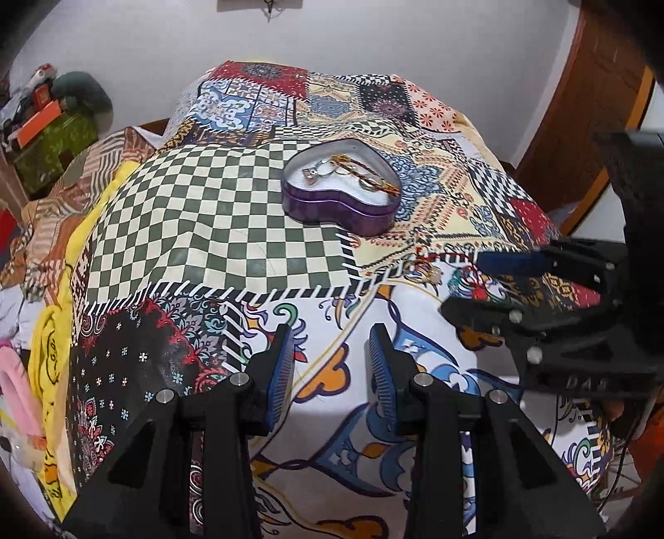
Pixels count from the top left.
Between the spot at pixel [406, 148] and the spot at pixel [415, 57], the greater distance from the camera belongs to the spot at pixel [415, 57].
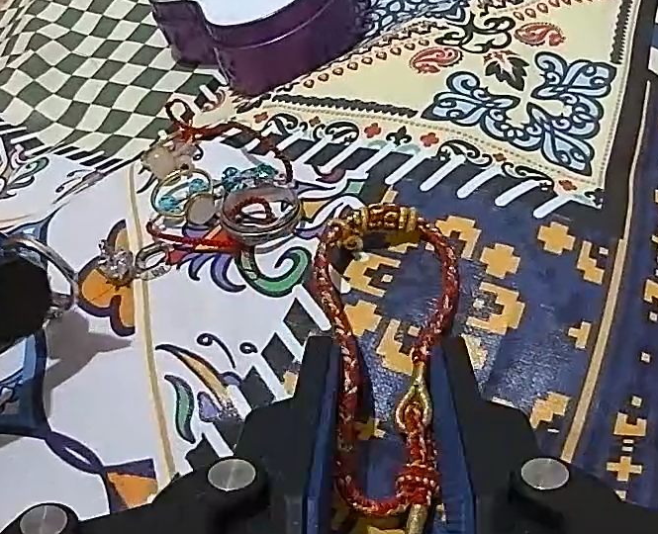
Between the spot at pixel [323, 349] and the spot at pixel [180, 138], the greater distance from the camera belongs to the spot at pixel [180, 138].
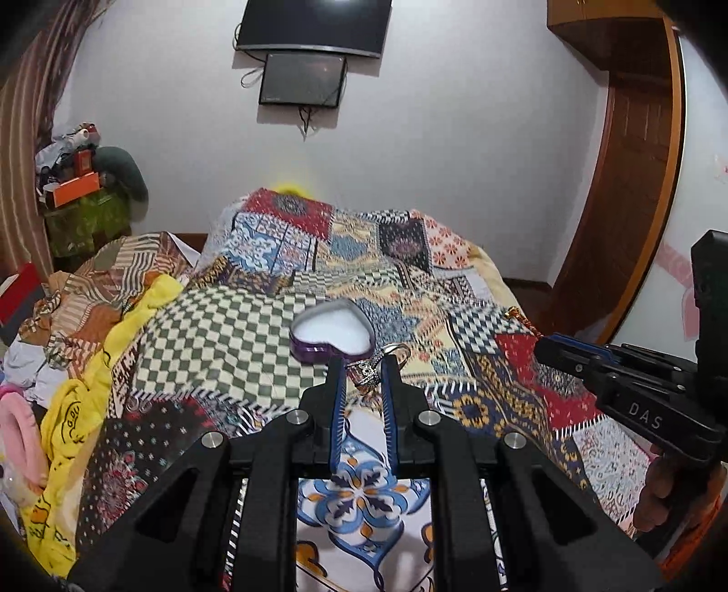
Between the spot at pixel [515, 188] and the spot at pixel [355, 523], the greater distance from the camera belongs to the spot at pixel [515, 188].
